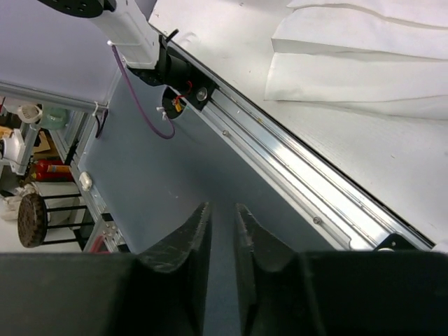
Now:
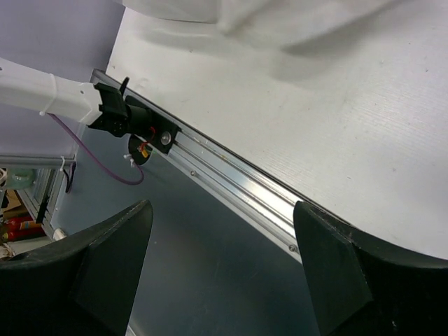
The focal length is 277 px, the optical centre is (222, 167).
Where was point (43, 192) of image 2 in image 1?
[74, 135]
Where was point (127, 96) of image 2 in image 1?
[168, 47]
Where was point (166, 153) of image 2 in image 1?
[200, 110]
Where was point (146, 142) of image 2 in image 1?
[181, 96]
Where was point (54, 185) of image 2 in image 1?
[85, 130]
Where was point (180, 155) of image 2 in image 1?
[215, 113]
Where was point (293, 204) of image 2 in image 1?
[326, 178]
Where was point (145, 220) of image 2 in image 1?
on the gripper
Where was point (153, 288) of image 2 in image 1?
hidden
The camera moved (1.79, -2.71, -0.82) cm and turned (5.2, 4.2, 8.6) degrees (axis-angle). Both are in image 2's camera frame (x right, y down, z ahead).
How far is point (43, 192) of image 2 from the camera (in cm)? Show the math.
In image 1: (74, 135)
Lens distortion: small
Corrected for the turn = (74, 135) rotated by (-5.2, -4.2, -8.6) degrees = (46, 184)
Parallax in y = 184 - 192 = -8 px, too small to triangulate
Depth by eye: about 96.5 cm
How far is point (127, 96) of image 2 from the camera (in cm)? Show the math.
In image 1: (168, 47)
Lens distortion: small
Corrected for the turn = (168, 47) rotated by (-5.2, -4.2, -8.6) degrees = (133, 84)
Parallax in y = 84 - 96 = -12 px
Pixels from centre = 84 - 167 = -83 px
Depth = (focal length * move down - pixels from centre * move ahead) / parallax = (277 * (-2.71) - (-83) * (-0.82)) / (-12) = (-750.67 - 68.06) / (-12) = -818.73 / (-12) = 68.2 cm
